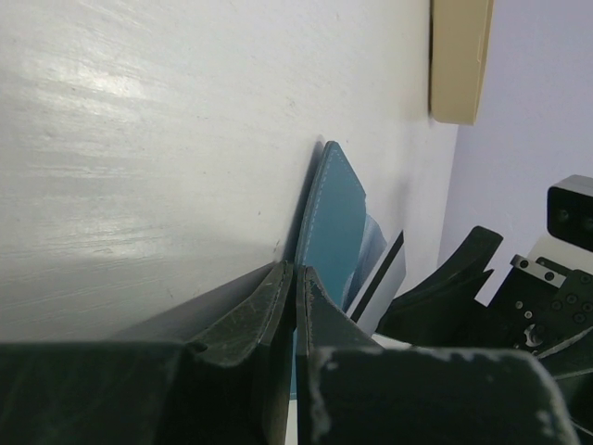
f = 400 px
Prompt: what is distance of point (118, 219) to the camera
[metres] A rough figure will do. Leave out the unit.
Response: 0.08

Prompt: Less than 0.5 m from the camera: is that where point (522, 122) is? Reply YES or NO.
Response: NO

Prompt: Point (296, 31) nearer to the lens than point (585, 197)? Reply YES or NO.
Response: YES

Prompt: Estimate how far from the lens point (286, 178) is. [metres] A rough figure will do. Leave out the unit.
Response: 0.15

